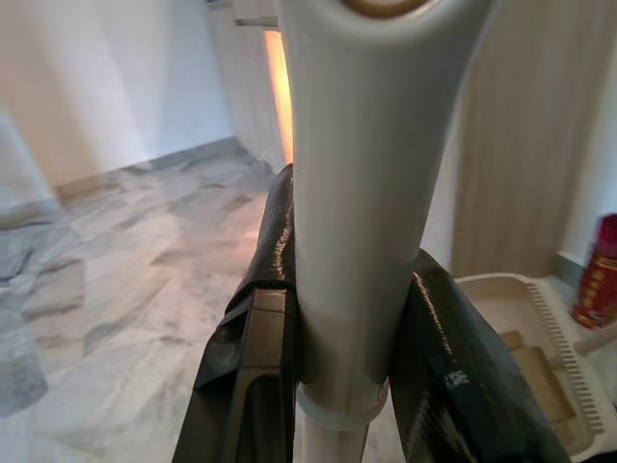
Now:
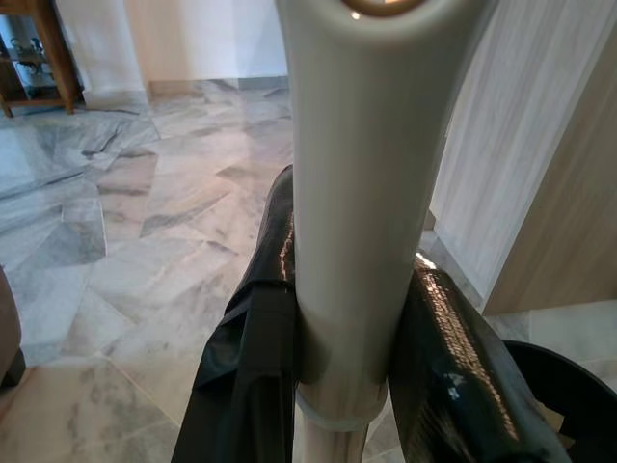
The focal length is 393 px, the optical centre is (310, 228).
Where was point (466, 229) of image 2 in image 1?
hidden
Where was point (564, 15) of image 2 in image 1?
hidden
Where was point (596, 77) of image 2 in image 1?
[468, 103]
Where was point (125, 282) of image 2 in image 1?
[78, 412]
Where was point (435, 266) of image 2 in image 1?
on the gripper
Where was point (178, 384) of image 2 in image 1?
out of view
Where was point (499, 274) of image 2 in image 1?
hidden
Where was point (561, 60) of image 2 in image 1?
hidden
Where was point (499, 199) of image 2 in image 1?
hidden
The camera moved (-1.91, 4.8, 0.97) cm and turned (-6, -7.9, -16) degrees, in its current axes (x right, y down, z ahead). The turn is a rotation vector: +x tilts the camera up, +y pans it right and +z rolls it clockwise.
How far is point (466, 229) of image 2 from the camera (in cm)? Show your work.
In image 1: hidden, so can't triangulate
Depth ≈ 104.6 cm
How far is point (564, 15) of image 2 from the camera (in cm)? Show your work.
In image 1: hidden, so can't triangulate
Depth ≈ 68.3 cm
